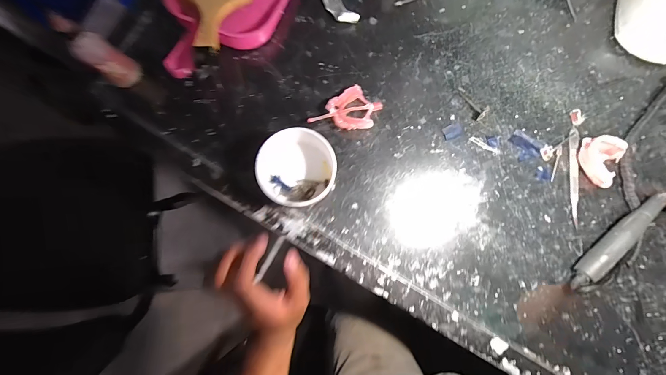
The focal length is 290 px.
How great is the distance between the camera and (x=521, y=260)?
39.5 cm

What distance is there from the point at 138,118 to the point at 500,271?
21.12 inches

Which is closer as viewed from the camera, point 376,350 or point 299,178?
point 299,178

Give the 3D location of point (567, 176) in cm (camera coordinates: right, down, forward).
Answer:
(32.5, -1.5, 40.7)

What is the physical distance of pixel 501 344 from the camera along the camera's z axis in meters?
0.384

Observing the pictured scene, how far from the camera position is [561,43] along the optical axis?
431 millimetres

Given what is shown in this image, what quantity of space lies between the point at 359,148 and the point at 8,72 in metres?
1.163

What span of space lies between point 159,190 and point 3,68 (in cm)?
62.7

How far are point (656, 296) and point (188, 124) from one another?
0.672 meters

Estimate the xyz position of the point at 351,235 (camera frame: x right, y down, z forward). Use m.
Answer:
(0.025, 0.065, 0.399)

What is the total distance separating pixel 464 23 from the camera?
1.428ft

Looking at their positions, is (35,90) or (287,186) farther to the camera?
(35,90)

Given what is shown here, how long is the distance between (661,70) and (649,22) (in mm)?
83

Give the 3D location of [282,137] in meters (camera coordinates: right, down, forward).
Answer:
(-0.069, -0.068, 0.397)

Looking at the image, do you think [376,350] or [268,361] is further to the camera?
[376,350]

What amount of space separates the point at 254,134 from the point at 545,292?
44.5cm

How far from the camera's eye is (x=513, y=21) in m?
0.436

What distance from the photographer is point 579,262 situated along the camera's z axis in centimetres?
38.7

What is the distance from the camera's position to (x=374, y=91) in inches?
16.65

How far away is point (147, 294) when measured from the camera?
72.8 centimetres

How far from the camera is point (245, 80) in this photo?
16.60 inches

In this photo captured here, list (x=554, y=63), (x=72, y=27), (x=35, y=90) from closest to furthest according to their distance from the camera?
(x=72, y=27) < (x=554, y=63) < (x=35, y=90)

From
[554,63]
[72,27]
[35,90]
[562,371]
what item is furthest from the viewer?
[35,90]
